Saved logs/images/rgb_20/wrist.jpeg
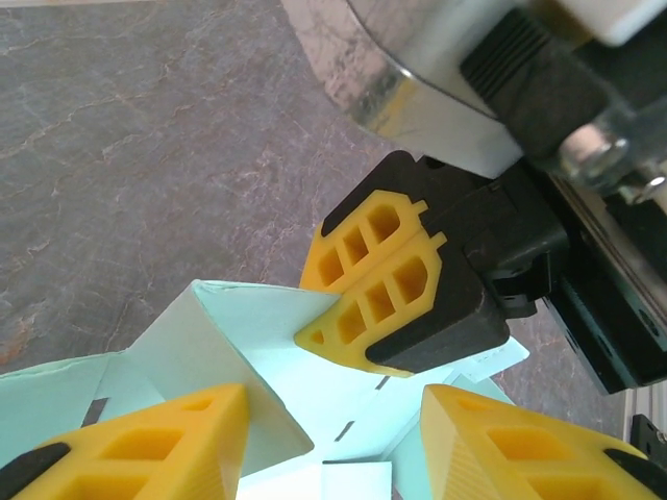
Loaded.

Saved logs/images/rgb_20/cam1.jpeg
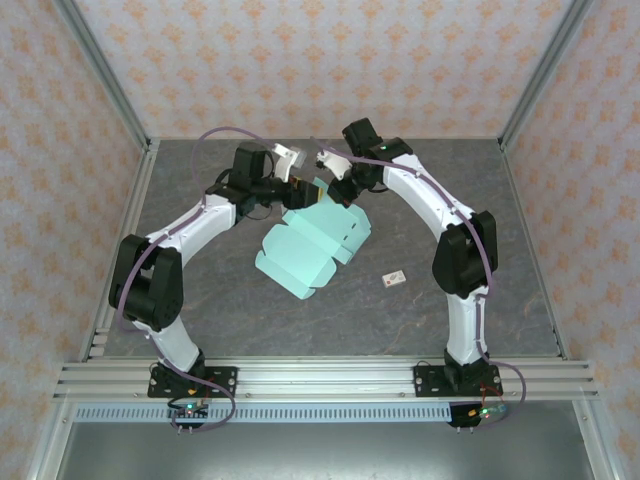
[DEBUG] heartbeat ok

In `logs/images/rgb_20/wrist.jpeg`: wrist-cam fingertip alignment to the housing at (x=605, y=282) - right by 0.064 metres, then up by 0.023 metres
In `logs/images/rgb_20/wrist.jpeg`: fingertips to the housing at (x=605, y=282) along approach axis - 0.015 metres
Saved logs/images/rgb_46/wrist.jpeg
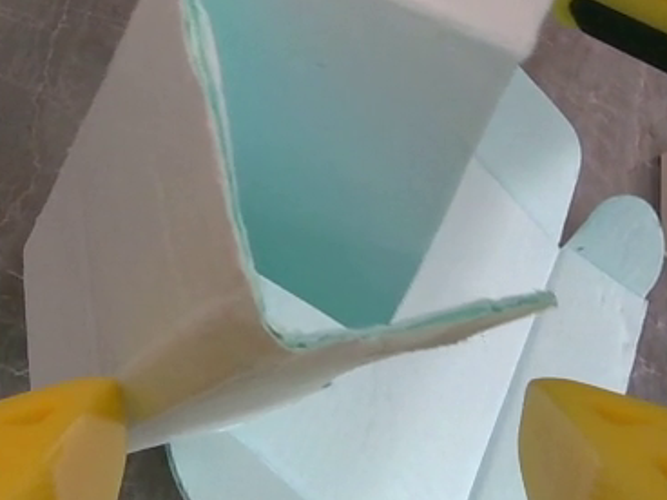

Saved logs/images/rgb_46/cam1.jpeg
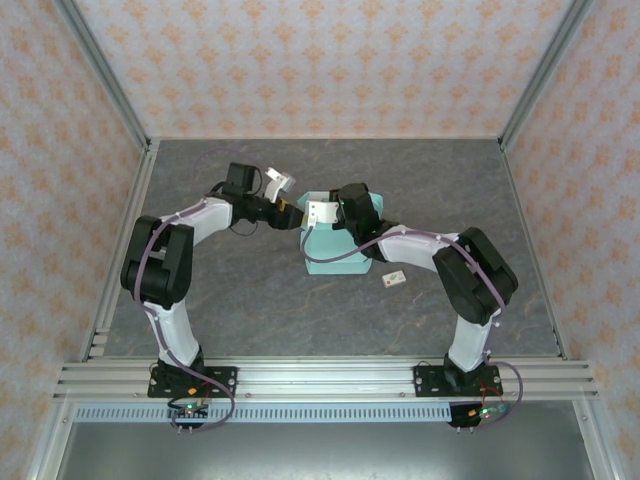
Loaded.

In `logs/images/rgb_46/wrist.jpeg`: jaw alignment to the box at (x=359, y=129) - right by 0.004 metres, then up by 0.039 metres
